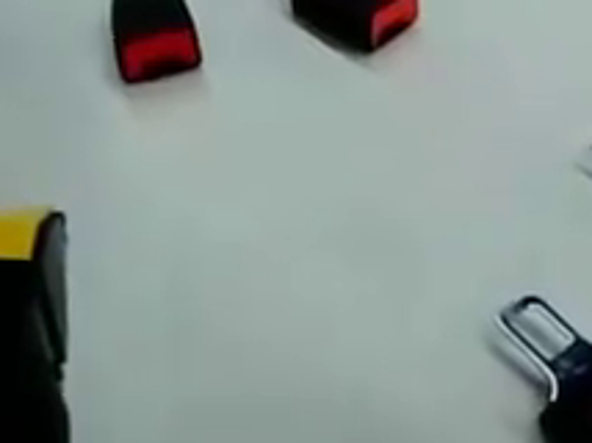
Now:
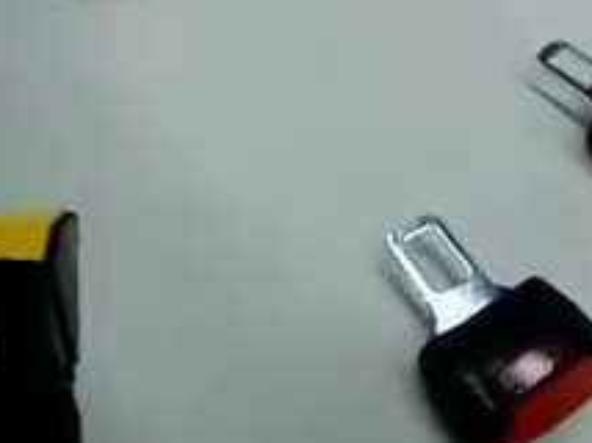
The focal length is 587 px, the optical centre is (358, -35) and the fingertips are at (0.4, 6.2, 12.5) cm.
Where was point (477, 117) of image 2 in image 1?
[546, 204]
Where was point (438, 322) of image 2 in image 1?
[549, 384]
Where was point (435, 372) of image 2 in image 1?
[555, 424]
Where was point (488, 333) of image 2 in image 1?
out of view
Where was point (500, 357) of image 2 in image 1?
out of view
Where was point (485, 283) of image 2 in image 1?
[586, 346]
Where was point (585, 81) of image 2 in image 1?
out of view
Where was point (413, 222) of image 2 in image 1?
[516, 303]
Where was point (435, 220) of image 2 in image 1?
[535, 299]
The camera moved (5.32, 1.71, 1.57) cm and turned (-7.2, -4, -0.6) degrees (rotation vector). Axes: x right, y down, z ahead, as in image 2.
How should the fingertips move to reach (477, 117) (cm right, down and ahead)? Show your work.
Same point in image 1: (546, 204)
Lens distortion: too large to triangulate
Depth by eye ≈ 23.7 cm
Right of the camera ≈ 5.0 cm
Down from the camera ≈ 6.4 cm
Offset = (right, down, depth) − fingertips = (5.0, 6.4, 23.7) − (0.4, 6.2, 12.5) = (4.6, 0.2, 11.2) cm
Between the fingers? no
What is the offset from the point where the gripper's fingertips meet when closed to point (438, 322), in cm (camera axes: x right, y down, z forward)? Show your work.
Same point in image 1: (549, 384)
Lens distortion: too large to triangulate
Depth by eye ≈ 15.8 cm
Right of the camera ≈ 2.5 cm
Down from the camera ≈ 11.2 cm
Offset = (right, down, depth) − fingertips = (2.5, 11.2, 15.8) − (0.4, 6.2, 12.5) = (2.1, 5.0, 3.3) cm
Between the fingers? no
